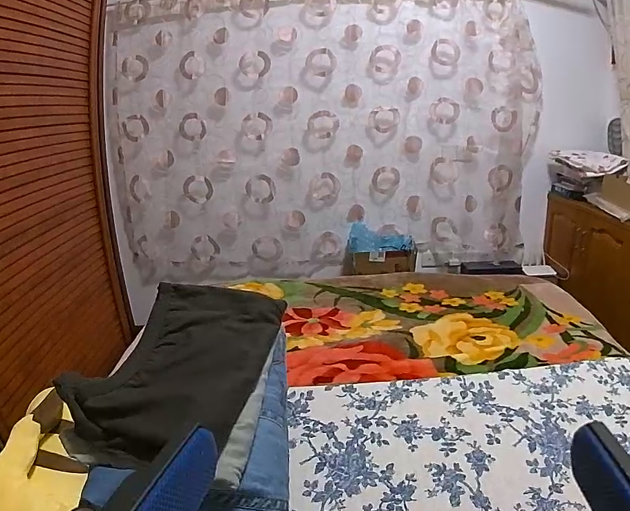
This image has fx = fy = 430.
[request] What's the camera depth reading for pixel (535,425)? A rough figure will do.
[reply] Somewhere near 0.4 m.
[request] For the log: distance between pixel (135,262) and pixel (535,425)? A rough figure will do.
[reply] roughly 2.2 m
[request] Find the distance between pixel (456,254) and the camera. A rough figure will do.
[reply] About 2.2 m.
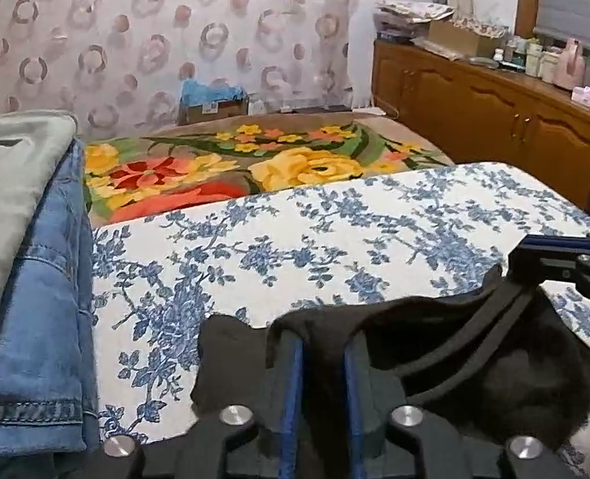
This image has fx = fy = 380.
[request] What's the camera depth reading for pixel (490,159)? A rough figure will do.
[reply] Somewhere near 1.5 m.
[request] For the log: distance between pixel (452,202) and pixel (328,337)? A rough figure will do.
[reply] roughly 0.3 m
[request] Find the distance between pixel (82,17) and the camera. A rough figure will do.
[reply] About 1.4 m.
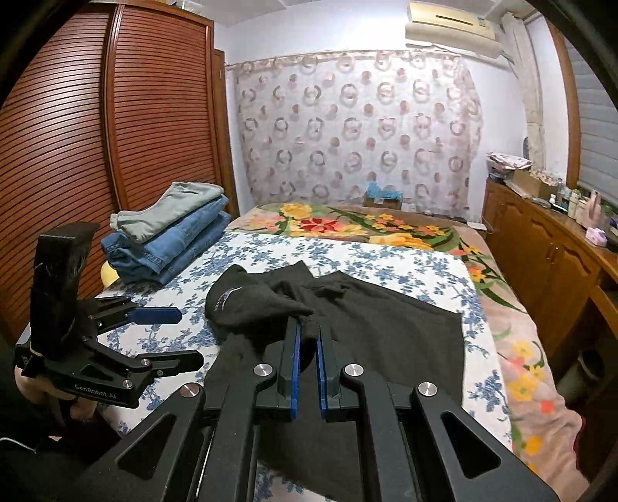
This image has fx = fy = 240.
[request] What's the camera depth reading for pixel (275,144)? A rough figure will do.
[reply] Somewhere near 2.1 m.
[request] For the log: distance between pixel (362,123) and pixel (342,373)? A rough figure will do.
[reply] roughly 2.2 m
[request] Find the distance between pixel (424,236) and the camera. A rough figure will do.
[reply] About 1.1 m.
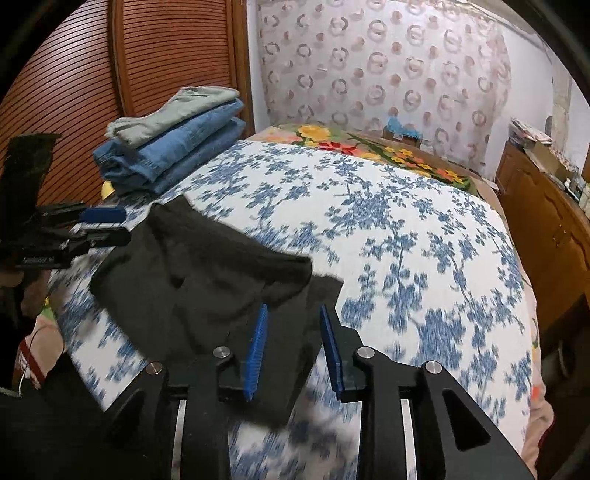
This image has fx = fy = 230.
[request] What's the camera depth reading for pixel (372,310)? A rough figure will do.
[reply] Somewhere near 0.2 m.
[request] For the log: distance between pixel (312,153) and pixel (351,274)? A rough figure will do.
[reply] roughly 0.3 m
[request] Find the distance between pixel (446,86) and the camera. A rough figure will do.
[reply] About 1.1 m.
